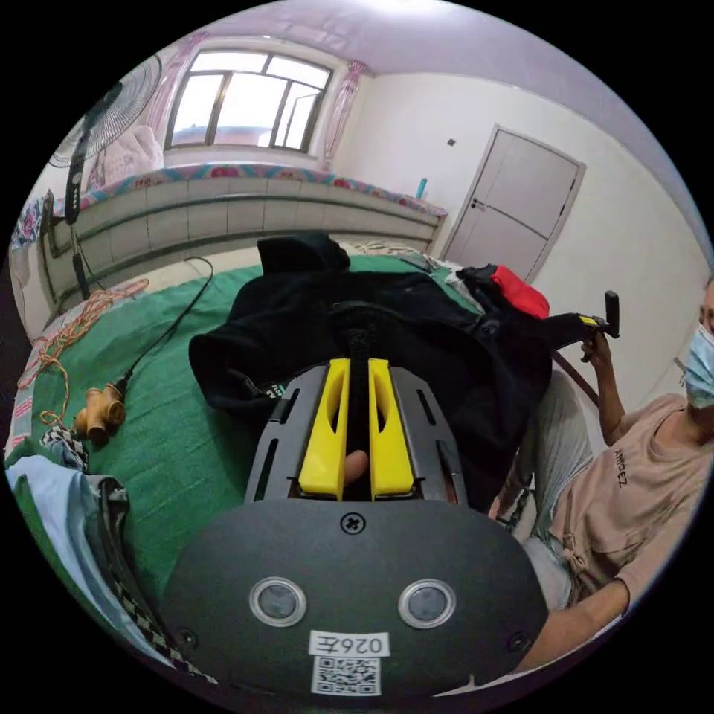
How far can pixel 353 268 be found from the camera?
29.02 inches

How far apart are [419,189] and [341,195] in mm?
1770

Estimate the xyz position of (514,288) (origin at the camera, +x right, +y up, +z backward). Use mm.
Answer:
(732, 358, -800)

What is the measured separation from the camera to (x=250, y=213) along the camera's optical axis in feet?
3.354

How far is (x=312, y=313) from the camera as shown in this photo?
0.422 meters

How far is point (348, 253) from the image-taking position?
89.0 centimetres

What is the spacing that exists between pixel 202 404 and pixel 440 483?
345mm

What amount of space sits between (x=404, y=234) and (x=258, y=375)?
2.593m

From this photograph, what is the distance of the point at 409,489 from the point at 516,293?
1.091m

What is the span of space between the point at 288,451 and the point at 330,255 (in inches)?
23.20

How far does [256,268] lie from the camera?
56.8 cm

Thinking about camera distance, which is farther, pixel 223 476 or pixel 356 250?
pixel 356 250

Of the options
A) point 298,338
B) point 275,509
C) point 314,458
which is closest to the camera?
point 275,509

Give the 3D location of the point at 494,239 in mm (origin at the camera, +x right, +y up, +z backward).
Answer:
(1735, 1610, -2085)

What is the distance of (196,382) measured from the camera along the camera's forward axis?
0.950 ft

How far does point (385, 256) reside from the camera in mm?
987

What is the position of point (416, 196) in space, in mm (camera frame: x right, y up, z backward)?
(803, 2377, -2355)

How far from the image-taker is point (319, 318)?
0.426 meters

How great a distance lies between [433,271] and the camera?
1.053 metres

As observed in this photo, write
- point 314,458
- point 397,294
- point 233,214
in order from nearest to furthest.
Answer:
point 314,458, point 397,294, point 233,214

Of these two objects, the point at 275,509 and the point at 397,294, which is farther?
the point at 397,294

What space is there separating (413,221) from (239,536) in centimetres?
283.4

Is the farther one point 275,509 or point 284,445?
point 284,445
